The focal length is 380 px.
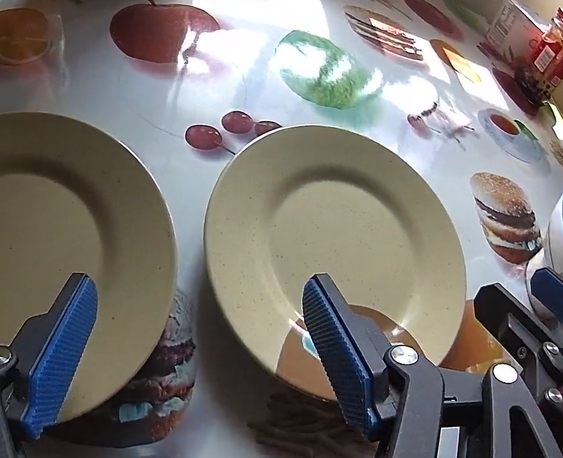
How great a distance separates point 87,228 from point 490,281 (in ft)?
0.822

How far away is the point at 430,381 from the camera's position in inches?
2.98

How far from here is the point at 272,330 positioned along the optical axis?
15.3 cm

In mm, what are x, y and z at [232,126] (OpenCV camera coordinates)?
(-28, -60, 214)

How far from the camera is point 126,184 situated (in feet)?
0.518

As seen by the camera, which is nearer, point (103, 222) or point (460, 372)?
point (460, 372)

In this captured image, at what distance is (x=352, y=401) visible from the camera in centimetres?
8.1

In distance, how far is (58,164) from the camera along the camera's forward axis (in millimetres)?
152

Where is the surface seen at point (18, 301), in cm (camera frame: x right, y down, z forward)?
(-10.6, 3.4, 12.6)

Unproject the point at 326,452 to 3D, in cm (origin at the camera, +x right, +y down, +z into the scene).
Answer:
(2.6, 10.3, 15.3)

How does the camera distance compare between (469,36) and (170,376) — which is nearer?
(170,376)

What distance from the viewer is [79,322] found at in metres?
0.094

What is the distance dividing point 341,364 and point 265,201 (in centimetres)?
10.7

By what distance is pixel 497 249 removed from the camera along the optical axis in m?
0.250

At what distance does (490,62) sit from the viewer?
42.3 cm

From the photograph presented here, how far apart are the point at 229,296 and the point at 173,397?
5.0 centimetres

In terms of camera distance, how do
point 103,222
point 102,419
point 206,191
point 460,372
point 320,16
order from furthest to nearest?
point 320,16 > point 206,191 > point 103,222 > point 102,419 > point 460,372

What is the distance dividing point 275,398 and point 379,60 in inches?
11.15

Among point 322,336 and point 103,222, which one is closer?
point 322,336

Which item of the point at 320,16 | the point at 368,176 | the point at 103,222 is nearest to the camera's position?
the point at 103,222

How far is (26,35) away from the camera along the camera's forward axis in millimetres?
192

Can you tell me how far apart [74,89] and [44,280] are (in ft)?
0.397

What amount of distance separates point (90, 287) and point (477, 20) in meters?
0.684
